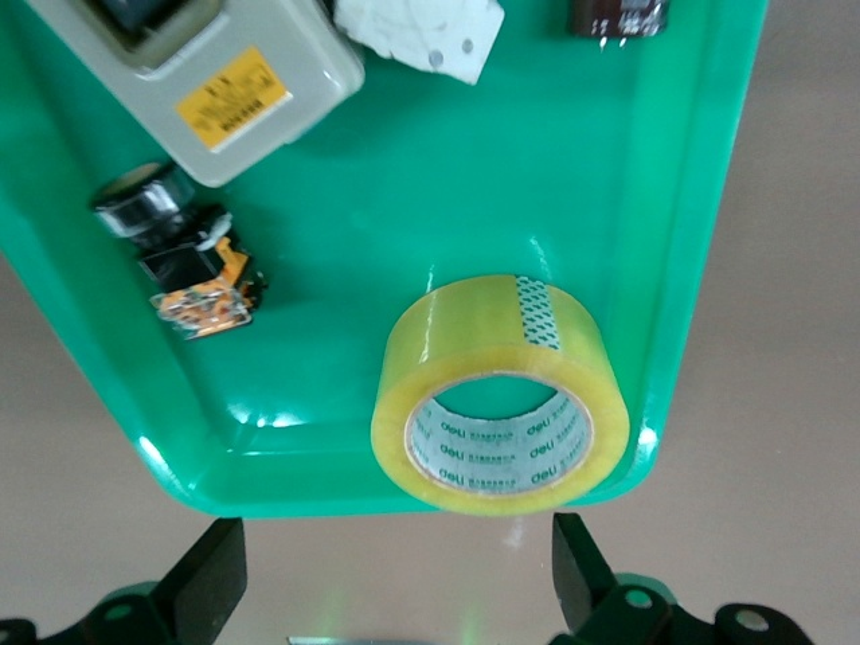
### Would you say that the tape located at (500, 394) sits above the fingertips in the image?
Yes.

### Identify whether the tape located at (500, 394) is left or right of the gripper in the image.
Right.

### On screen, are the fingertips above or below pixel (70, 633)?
Above.

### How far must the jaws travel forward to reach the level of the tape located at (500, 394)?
11 cm.

